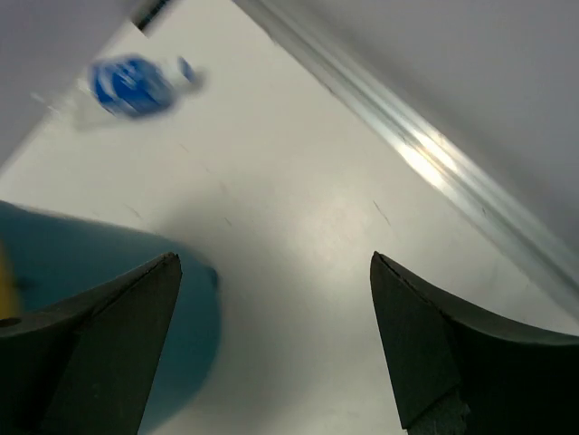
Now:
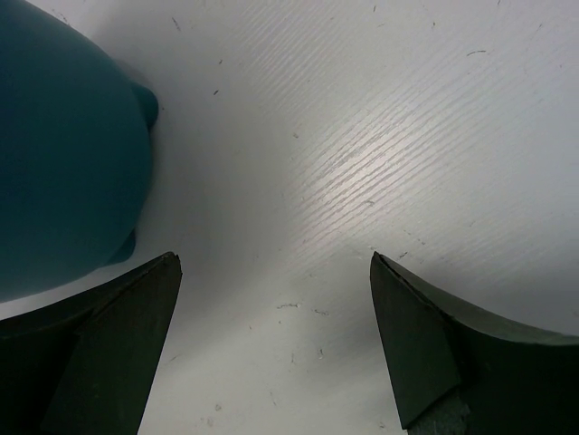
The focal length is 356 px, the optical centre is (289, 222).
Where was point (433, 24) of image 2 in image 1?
[399, 238]
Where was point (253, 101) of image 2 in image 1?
[293, 278]
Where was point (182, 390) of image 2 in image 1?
out of view
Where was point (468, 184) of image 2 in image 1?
hidden
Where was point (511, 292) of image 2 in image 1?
hidden
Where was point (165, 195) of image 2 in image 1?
[229, 341]
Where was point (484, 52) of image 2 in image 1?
[429, 255]
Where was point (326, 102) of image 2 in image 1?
[341, 280]
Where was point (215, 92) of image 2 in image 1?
[264, 271]
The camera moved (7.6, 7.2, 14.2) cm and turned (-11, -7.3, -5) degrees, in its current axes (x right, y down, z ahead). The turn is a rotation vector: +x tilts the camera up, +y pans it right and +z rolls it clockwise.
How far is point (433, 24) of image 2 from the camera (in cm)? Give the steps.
Match in image 1: (399, 238)
Lens distortion: small
With the camera's turn undone = (399, 238) rotated by (11, 7.3, 5) degrees = (453, 181)
Shift in y = 181 - 24 = 157 px
Pixels from centre = 181 - 222 = -41 px
Depth = (focal length * move down - pixels from centre * move ahead) / shift = (356 * 7.2 - (-41) * 14.2) / 157 = (2563.2 - (-582.2)) / 157 = 3145.4 / 157 = 20.0 cm
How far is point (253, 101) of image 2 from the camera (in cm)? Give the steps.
Match in image 1: (293, 278)
Lens distortion: small
With the camera's turn undone = (293, 278) rotated by (11, 7.3, 5) degrees = (337, 211)
Shift in y = 211 - 101 = 110 px
Pixels from centre = 211 - 222 = -11 px
Depth = (focal length * move down - pixels from centre * move ahead) / shift = (356 * 7.2 - (-11) * 14.2) / 110 = (2563.2 - (-156.2)) / 110 = 2719.4 / 110 = 24.7 cm
